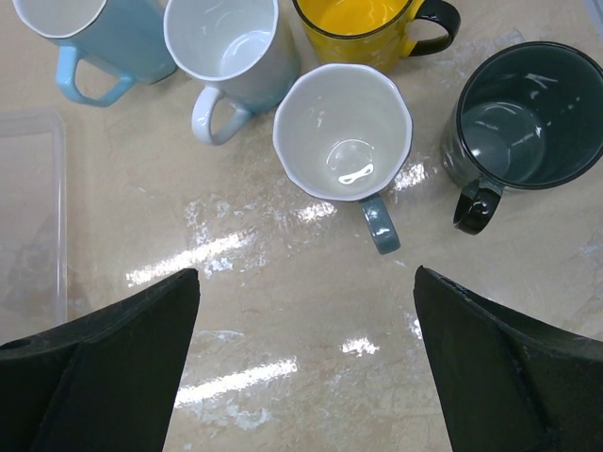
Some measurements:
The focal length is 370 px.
Could you work out the 3D offset from the gripper's fingertips to the light blue mug? Three numbers please, in inches, along the camera axes: x right, y down, z forward.
(-5.6, -6.5, 4.9)
Work out the vector from the gripper's fingertips to the dark handle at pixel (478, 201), giving x, y, z in inches along the camera axes x right, y down, z forward.
(4.3, -1.5, 3.4)
